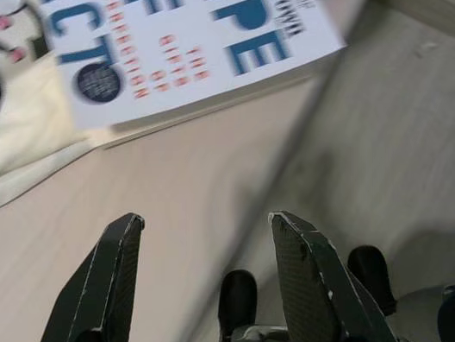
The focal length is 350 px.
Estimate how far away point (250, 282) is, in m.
0.683
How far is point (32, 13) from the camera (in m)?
0.283
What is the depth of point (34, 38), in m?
0.287
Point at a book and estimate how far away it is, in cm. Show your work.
Pixel: (188, 45)
Endpoints: (55, 54), (329, 54)
Apparent size = 329 - 55 = 274 px
Physical size ≈ 20.6 cm
Depth = focal length · physical size / apparent size = 350 · 20.6 / 274 = 26.3 cm
